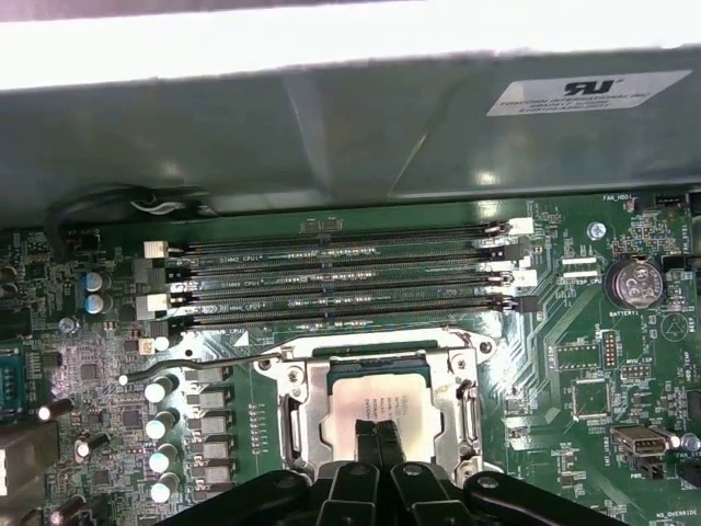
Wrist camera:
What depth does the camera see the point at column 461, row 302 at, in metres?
Looks like 0.184 m.
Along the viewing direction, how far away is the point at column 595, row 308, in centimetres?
18.7 cm.
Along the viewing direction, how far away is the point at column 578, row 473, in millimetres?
I'd say 186 mm.
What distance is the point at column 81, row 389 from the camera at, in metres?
The camera is 0.182 m from the point at column 81, row 389.
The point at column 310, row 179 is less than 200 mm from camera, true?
yes
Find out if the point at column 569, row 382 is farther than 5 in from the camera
yes
